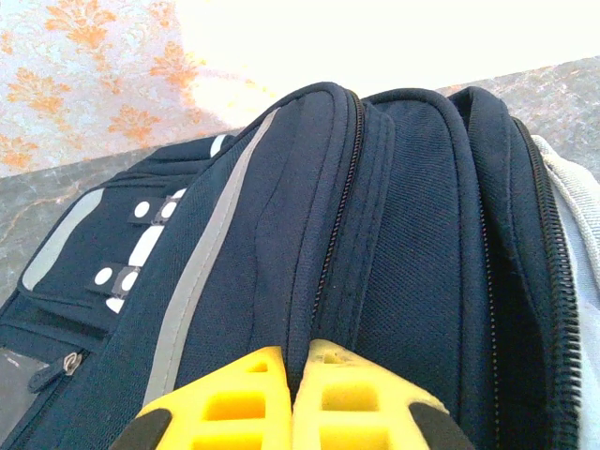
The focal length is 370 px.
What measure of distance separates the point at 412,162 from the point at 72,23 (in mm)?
358

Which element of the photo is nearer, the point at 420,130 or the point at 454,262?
the point at 454,262

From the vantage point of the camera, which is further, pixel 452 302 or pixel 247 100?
pixel 247 100

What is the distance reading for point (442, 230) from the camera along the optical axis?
0.350 ft

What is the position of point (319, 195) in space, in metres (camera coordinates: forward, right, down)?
(0.102, 0.007, -0.008)

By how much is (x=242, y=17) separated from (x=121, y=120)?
183mm

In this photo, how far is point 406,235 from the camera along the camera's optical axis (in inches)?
4.35

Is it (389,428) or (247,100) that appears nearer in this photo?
(389,428)

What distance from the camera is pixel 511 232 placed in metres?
0.102

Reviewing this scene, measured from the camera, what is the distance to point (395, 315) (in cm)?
10.0

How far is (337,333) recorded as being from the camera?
3.81 inches

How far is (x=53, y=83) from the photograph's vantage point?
1.219 ft

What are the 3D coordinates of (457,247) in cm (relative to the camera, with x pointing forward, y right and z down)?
(10.3, 4.5, 0.6)

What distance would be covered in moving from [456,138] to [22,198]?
1.586ft

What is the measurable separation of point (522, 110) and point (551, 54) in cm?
11.3

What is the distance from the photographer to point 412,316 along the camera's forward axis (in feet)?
0.322

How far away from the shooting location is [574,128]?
0.473 meters

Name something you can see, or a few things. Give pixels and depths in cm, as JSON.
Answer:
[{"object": "navy backpack", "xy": [403, 234], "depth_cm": 11.1}]
